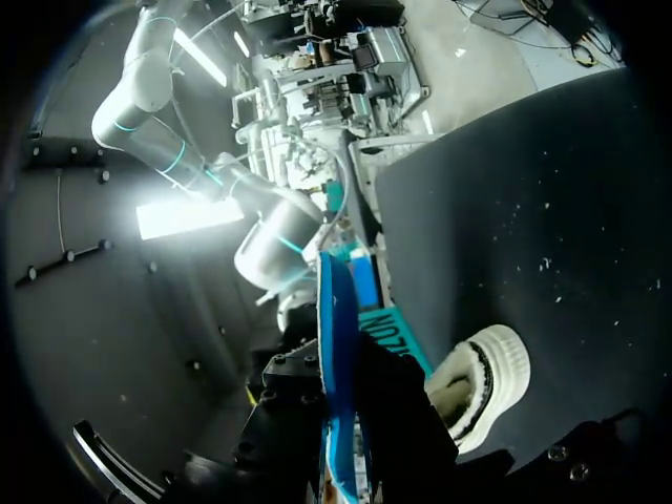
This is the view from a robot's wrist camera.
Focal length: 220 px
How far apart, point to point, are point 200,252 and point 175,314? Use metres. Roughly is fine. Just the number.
1.10

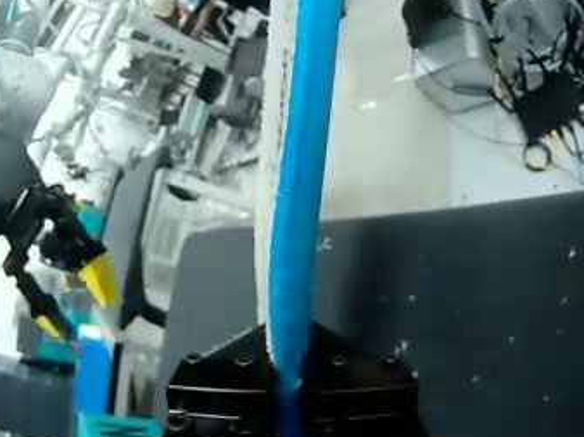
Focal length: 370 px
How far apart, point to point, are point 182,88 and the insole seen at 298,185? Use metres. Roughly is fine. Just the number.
3.89

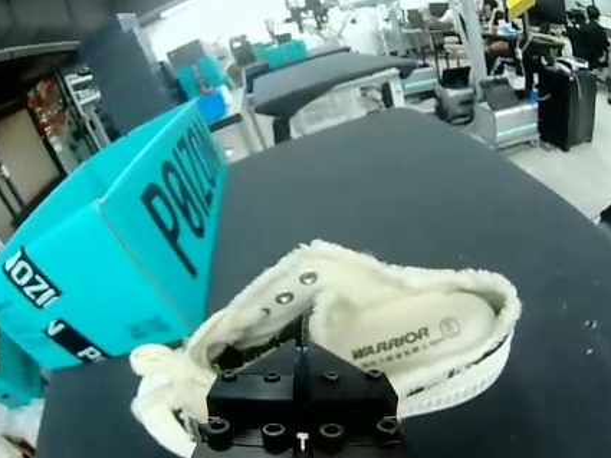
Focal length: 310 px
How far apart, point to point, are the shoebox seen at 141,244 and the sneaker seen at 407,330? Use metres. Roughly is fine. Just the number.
0.21

